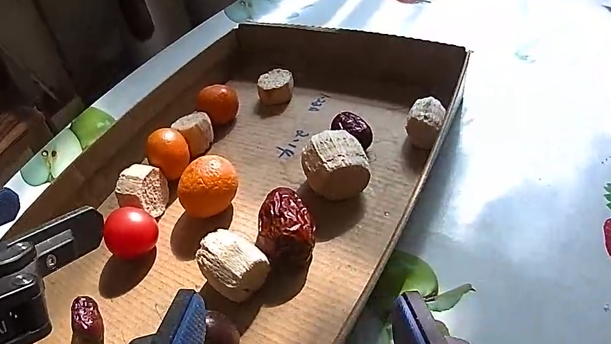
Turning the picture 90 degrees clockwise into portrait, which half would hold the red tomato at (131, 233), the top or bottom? top
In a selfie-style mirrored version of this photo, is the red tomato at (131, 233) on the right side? yes
